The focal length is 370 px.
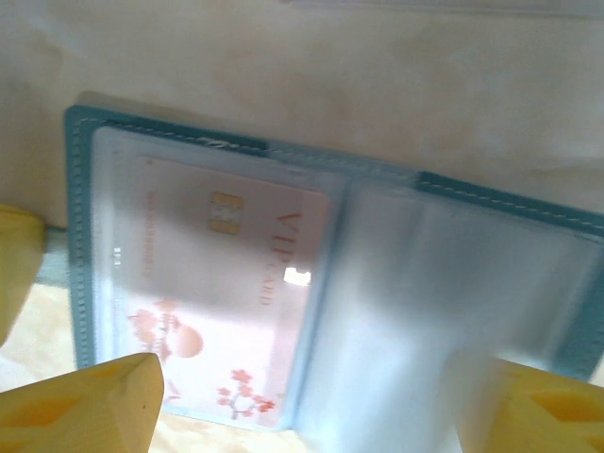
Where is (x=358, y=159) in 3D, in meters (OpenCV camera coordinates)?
(0.016, -0.020, 0.105)

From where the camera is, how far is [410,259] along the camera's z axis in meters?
0.110

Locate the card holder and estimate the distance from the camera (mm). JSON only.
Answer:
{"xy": [85, 190], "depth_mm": 110}

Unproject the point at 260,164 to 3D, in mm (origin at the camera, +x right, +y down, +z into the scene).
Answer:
(-11, -17, 97)

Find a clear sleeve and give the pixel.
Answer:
(311, 311)

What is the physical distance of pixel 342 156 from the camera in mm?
105

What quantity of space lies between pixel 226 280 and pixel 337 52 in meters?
0.070

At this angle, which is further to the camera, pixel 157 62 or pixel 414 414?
pixel 414 414

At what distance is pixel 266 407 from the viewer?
4.94 inches

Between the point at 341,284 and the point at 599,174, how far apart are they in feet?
0.254

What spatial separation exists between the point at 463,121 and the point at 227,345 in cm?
9.6

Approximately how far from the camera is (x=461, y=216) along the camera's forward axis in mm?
106

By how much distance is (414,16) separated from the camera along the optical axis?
92mm

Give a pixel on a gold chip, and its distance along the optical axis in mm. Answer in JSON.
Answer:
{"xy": [225, 212], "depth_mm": 102}

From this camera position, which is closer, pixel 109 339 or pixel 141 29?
pixel 141 29

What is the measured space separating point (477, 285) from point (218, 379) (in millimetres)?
88

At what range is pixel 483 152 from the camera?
101 mm

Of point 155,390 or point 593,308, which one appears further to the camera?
point 593,308

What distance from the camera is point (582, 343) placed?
0.378 feet

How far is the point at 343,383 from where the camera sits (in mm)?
124
